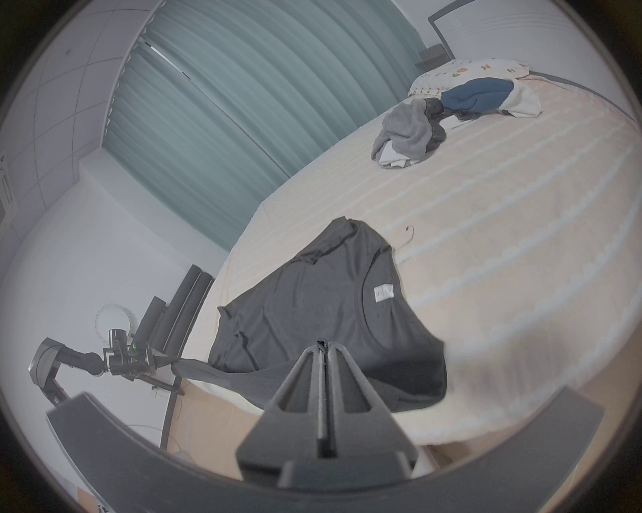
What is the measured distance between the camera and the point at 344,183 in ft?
1.845

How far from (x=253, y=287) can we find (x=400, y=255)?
0.440 metres

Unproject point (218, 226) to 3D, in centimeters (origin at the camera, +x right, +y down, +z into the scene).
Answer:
(-144.3, -43.4, 222.8)

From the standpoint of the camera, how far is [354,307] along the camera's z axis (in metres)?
0.255

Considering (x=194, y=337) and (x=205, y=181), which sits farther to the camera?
(x=205, y=181)

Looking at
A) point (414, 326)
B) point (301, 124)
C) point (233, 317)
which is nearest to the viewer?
point (414, 326)

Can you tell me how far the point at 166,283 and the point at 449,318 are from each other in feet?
8.472

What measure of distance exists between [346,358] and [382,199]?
0.373 meters

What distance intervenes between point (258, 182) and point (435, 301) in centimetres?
194.7

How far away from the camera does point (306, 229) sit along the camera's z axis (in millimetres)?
541

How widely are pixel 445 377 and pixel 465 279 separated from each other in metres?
0.115

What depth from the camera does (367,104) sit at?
1.149m

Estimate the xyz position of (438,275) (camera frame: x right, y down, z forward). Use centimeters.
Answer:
(15.5, 2.4, 20.0)

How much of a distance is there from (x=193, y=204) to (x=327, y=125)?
1.881 metres

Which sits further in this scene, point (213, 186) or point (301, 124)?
point (213, 186)

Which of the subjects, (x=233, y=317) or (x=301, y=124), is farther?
(x=301, y=124)

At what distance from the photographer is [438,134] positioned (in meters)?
0.340

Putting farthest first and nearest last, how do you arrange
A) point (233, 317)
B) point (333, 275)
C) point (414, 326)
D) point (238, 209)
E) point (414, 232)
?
point (238, 209) → point (233, 317) → point (333, 275) → point (414, 232) → point (414, 326)

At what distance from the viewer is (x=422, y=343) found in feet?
0.531

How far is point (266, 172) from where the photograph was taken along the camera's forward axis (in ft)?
5.377

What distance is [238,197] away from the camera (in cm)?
187.3

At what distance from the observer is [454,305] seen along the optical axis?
0.544 feet

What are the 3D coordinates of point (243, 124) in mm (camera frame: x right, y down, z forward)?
(-708, -1223, 1271)
